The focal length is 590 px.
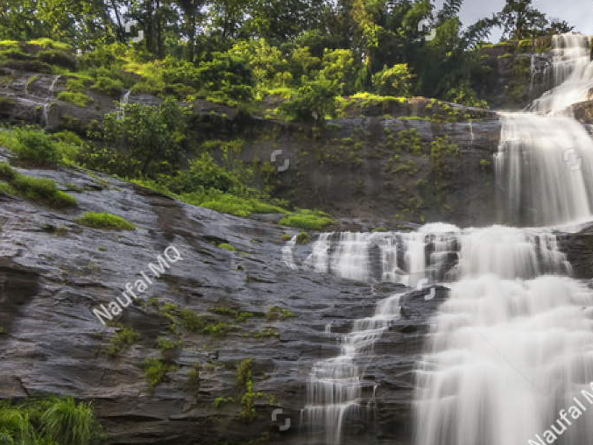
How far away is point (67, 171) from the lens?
17.9 metres

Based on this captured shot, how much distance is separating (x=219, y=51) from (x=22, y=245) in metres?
19.6

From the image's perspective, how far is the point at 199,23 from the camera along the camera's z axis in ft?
126

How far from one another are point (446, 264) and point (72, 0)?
28137 millimetres

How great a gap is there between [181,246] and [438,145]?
47.6ft

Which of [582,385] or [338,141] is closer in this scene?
[582,385]

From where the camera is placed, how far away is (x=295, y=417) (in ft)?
34.0

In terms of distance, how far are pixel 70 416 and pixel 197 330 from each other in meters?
3.08

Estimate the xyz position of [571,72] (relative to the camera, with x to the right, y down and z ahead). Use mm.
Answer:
(17641, -9678, 36957)

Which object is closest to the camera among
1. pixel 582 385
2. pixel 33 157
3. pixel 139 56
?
pixel 582 385

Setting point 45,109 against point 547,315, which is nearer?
point 547,315

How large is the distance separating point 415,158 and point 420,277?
10.5m

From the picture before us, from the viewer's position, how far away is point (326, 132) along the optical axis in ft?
89.5

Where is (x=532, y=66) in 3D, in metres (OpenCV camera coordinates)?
(15.84, -10.46, 39.20)

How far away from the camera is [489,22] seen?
44.5m

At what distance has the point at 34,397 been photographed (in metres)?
9.96

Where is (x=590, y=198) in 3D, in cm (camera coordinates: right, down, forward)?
(1186, -108, 2244)

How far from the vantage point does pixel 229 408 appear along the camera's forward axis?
10494 millimetres

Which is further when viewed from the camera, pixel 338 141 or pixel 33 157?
pixel 338 141

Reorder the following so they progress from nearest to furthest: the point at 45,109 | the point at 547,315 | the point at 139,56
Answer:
the point at 547,315
the point at 45,109
the point at 139,56

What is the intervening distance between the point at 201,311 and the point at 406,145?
640 inches

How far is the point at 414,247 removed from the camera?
17883 mm

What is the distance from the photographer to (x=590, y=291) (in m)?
12.4
